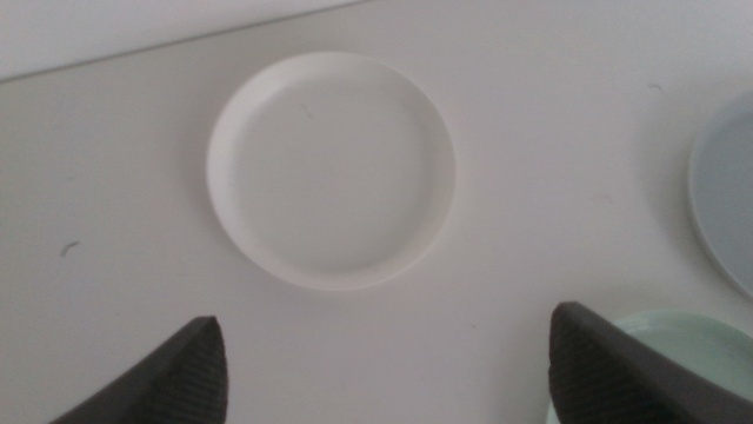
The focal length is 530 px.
Input: Would a ruler show the white bowl at (332, 169) as wider than 0.1 meters? Yes or no?
Output: yes
Input: What is the distance between the camera and the green bowl at (694, 346)? Reply in plain English.
Output: The camera is separated from the green bowl at (694, 346) by 0.373 meters.
Input: Estimate the distance between the camera and the white bowl at (332, 169). Reply in plain English.
Output: The distance between the camera and the white bowl at (332, 169) comes out to 0.420 meters.
Input: For this image, determine the depth of the grey bowl at (724, 193). Reply in plain English.
Output: The range from the camera to the grey bowl at (724, 193) is 0.419 meters.
